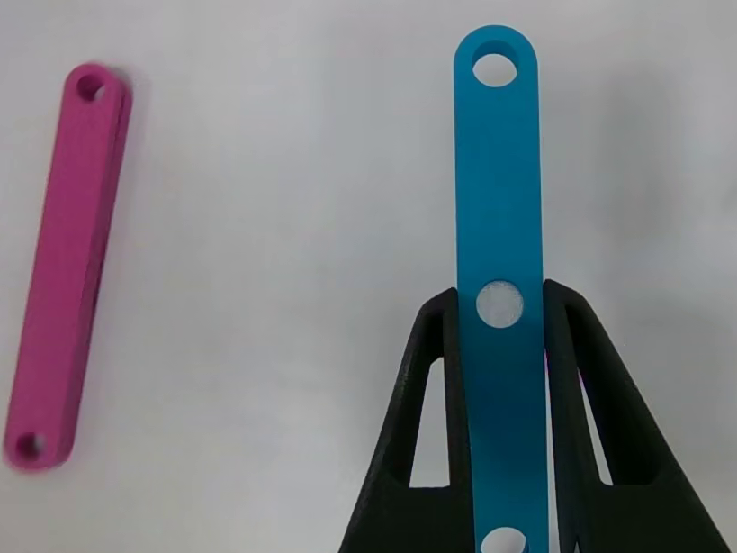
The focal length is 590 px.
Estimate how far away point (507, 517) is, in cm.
12.7
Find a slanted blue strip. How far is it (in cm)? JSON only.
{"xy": [497, 111], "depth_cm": 12.8}
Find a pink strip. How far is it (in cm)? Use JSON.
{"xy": [96, 95], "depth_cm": 18.9}
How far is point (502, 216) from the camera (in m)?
0.13
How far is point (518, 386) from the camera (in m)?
0.13
